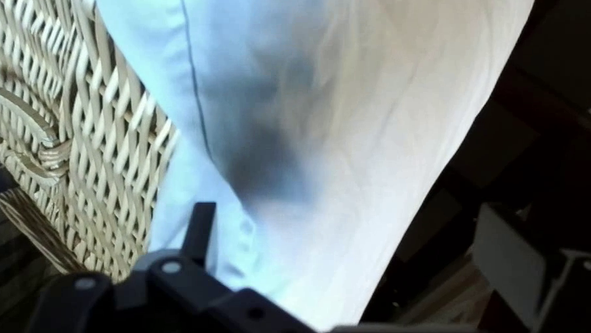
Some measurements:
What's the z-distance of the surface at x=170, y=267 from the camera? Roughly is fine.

Close to 11 cm.

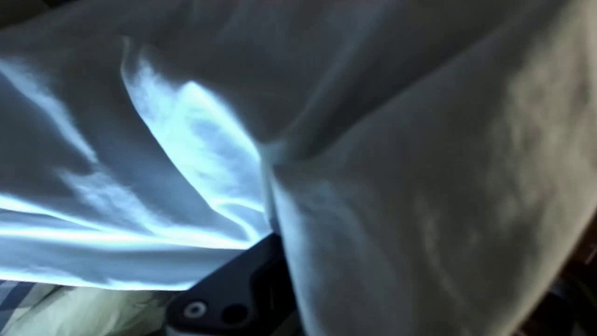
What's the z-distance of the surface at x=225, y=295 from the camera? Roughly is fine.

Close to 9 cm.

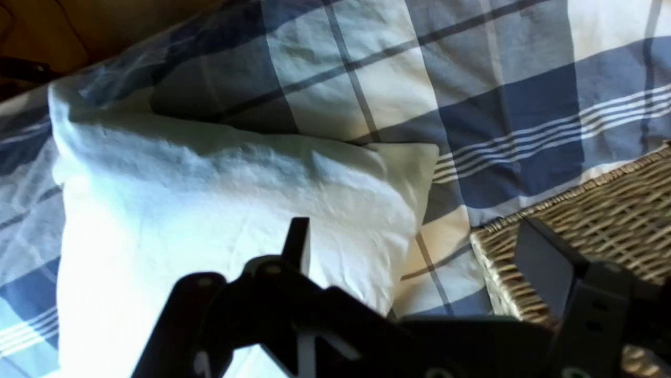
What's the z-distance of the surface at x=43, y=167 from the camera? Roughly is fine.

Close to 50 cm.

